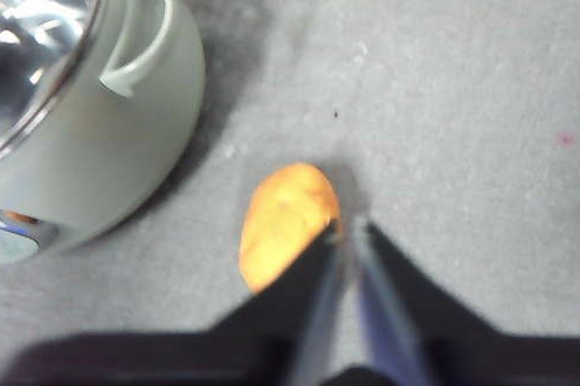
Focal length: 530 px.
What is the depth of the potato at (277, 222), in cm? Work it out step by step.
Actual size ≈ 7.3 cm
Opposite edges: (238, 259), (326, 176)
Size in the image = √((326 - 238)² + (259 - 176)²) = 121 px
Distance from the camera = focal length · actual size / size in the image = 530 · 7.3 / 121 = 32.0 cm
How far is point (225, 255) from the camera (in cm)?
37.3
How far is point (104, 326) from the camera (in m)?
0.37
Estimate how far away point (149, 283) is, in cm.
37.8
